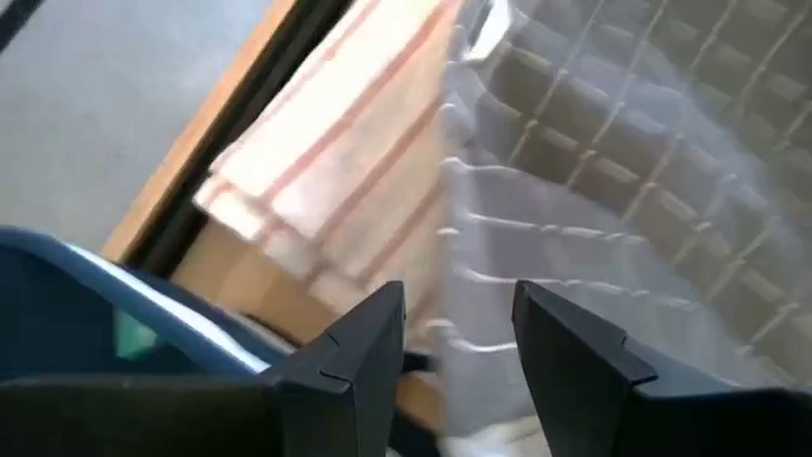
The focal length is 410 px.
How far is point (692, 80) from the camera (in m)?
0.253
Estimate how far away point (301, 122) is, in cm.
21.4
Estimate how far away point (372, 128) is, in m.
0.224
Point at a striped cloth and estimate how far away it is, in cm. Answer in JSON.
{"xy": [322, 188], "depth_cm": 21.3}
